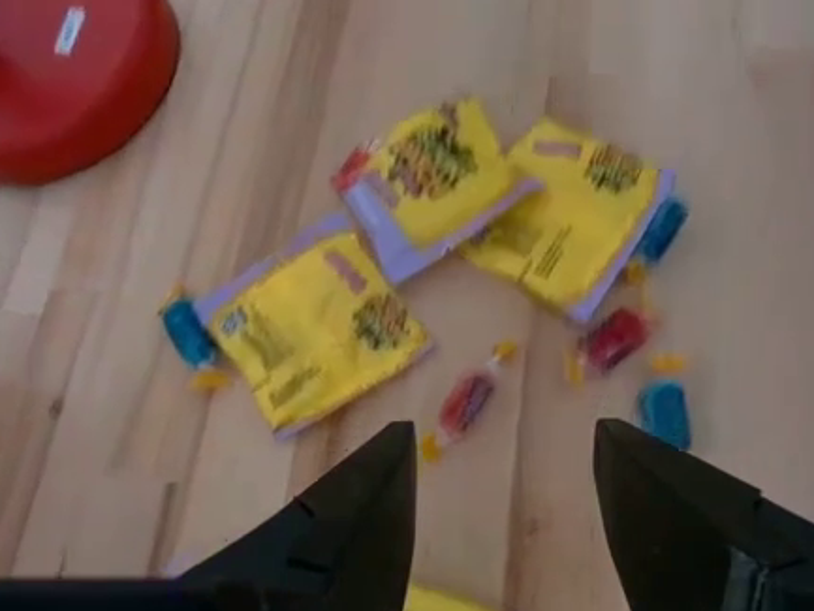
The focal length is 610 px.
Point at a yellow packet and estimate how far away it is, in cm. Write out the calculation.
Location: (311, 322)
Edge pixels: (242, 371), (386, 280)
Size in pixels = √((386 - 242)² + (371 - 280)²) = 170 px
Real size ≈ 7.3 cm
Distance from the camera = focal length · real size / size in pixels = 610 · 7.3 / 170 = 26.2 cm
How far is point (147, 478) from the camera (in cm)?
26.1
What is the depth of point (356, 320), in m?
0.26
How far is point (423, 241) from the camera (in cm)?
26.4
